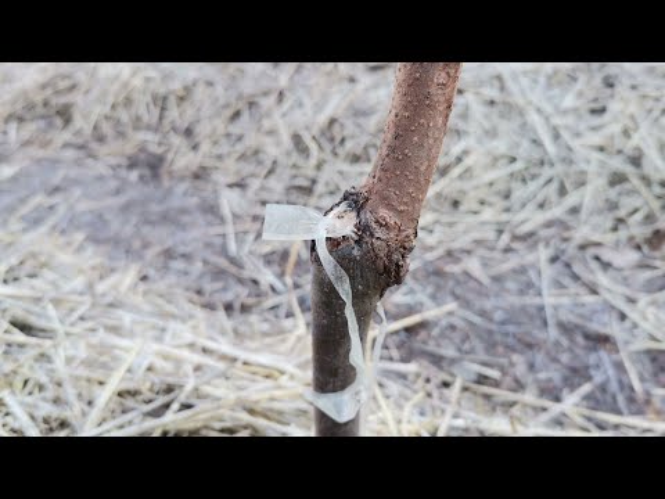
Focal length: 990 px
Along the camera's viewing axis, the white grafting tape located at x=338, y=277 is 38 centimeters out.
